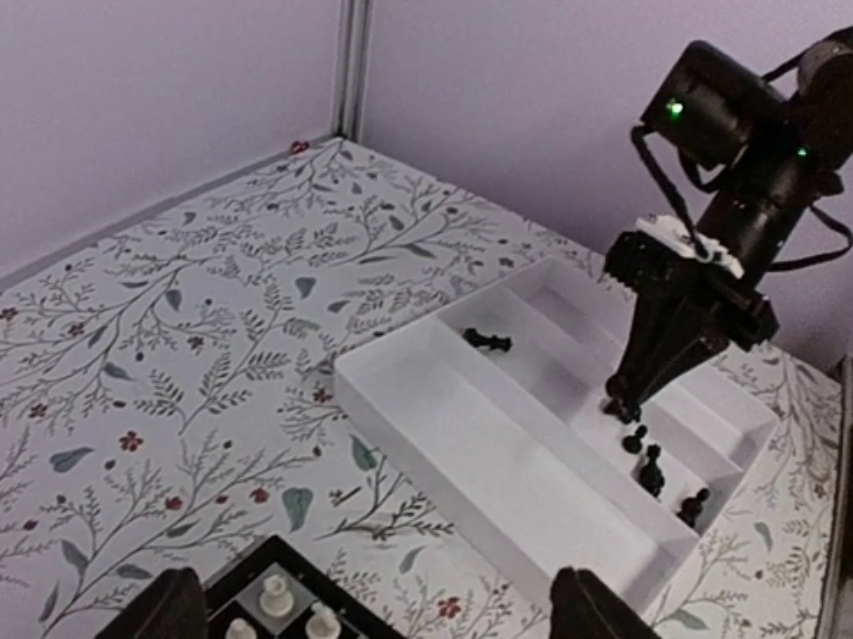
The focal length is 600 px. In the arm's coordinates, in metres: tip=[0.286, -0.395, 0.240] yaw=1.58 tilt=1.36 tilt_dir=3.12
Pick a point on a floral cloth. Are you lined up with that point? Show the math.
Floral cloth: pixel (129, 416)
Spot straight below the gripper: below the picture
Offset right in the picture ≈ -0.149 m
Offset up in the picture ≈ 0.220 m
Picture right, in the arm's axes = (cos(yaw), sin(yaw)) = (cos(1.58), sin(1.58)) = (-0.009, 1.000)
Picture up, in the arm's axes = (-sin(yaw), cos(yaw)) = (-1.000, -0.009)
Move = offset right * picture right + offset up * picture up = -0.149 * (-0.009, 1.000) + 0.220 * (-1.000, -0.009) = (-0.219, -0.151) m
Goal = tip + move = (0.286, -0.395) + (-0.219, -0.151) = (0.067, -0.546) m
Length of the move = sqrt((-0.219)^2 + (-0.151)^2) = 0.266 m
Lined up (within 0.02 m)? 0.266 >= 0.02, so no
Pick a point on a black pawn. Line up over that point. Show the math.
Black pawn: pixel (652, 478)
Spot straight below the gripper: below the picture
Offset right in the picture ≈ 0.226 m
Offset up in the picture ≈ 0.184 m
Picture right, in the arm's axes = (cos(yaw), sin(yaw)) = (cos(1.58), sin(1.58)) = (-0.009, 1.000)
Picture up, in the arm's axes = (-sin(yaw), cos(yaw)) = (-1.000, -0.009)
Move = offset right * picture right + offset up * picture up = 0.226 * (-0.009, 1.000) + 0.184 * (-1.000, -0.009) = (-0.186, 0.224) m
Goal = tip + move = (0.286, -0.395) + (-0.186, 0.224) = (0.100, -0.171) m
Length of the move = sqrt((-0.186)^2 + 0.224^2) = 0.291 m
Lined up to begin with (within 0.02 m)? 0.291 >= 0.02, so no
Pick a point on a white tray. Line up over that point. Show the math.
White tray: pixel (504, 437)
Spot straight below the gripper: below the picture
Offset right in the picture ≈ 0.121 m
Offset up in the picture ≈ 0.228 m
Picture right, in the arm's axes = (cos(yaw), sin(yaw)) = (cos(1.58), sin(1.58)) = (-0.009, 1.000)
Picture up, in the arm's axes = (-sin(yaw), cos(yaw)) = (-1.000, -0.009)
Move = offset right * picture right + offset up * picture up = 0.121 * (-0.009, 1.000) + 0.228 * (-1.000, -0.009) = (-0.229, 0.119) m
Goal = tip + move = (0.286, -0.395) + (-0.229, 0.119) = (0.057, -0.276) m
Length of the move = sqrt((-0.229)^2 + 0.119^2) = 0.258 m
Lined up to begin with (within 0.02 m)? 0.258 >= 0.02, so no
